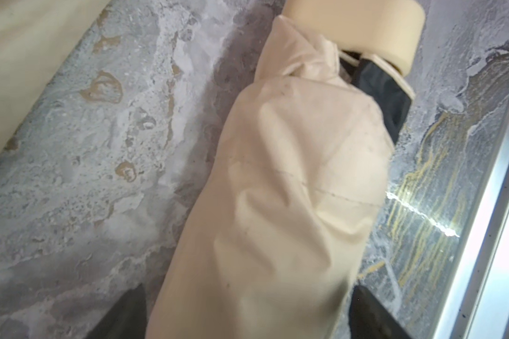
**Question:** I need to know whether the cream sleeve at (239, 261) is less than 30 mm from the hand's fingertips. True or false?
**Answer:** True

